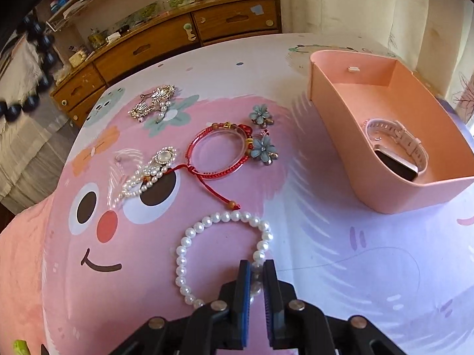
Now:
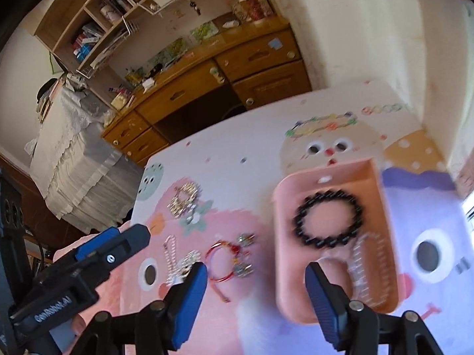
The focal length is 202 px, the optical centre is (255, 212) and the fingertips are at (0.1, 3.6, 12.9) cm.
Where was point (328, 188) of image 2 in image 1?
[355, 82]
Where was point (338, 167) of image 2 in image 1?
[366, 58]
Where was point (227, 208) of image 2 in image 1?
[224, 97]
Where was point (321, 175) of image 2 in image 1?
[350, 63]
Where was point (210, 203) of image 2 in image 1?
[195, 97]
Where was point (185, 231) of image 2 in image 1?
[153, 132]
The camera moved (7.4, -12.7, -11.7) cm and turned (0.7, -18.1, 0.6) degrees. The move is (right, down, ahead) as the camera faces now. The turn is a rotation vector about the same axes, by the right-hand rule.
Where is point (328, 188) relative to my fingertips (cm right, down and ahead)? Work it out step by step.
In image 1: (355, 82)
Lens distortion: too large to triangulate
Depth ~ 26.5 cm
Right of the camera ~ 10.0 cm
Down from the camera ~ -3.4 cm
Offset = (right, down, depth) - fingertips = (10.0, -3.4, 26.5) - (0.1, 3.6, 12.9) = (9.9, -7.0, 13.6) cm
Is that point where the fingertips would close? no
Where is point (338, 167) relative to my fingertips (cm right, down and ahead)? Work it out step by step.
In image 1: (366, 58)
Lens distortion: too large to triangulate
Depth ~ 22.7 cm
Right of the camera ~ 10.0 cm
Down from the camera ~ -5.5 cm
Offset = (right, down, depth) - fingertips = (10.0, -5.5, 22.7) - (0.1, 3.6, 12.9) = (9.9, -9.1, 9.8) cm
Is that point where the fingertips would close? no
